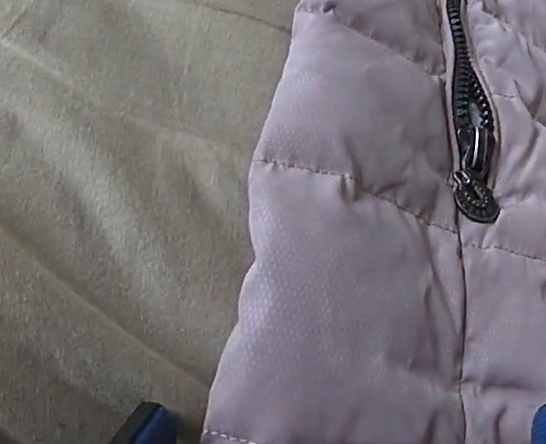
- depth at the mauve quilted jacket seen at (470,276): 14.9 cm
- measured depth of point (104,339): 11.6 cm
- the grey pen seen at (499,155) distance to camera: not in frame
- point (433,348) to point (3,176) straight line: 13.3 cm
